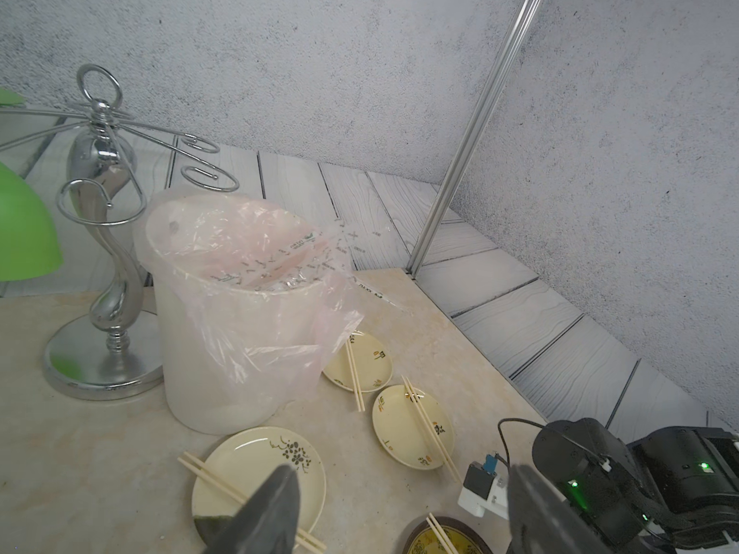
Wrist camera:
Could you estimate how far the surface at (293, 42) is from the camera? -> 0.526m.
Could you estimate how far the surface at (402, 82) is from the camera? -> 0.659m.
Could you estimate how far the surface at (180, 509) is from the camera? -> 0.363m.
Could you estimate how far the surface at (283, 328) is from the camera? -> 0.328m.
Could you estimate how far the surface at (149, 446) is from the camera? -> 0.404m.
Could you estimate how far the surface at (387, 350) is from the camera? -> 0.679m.
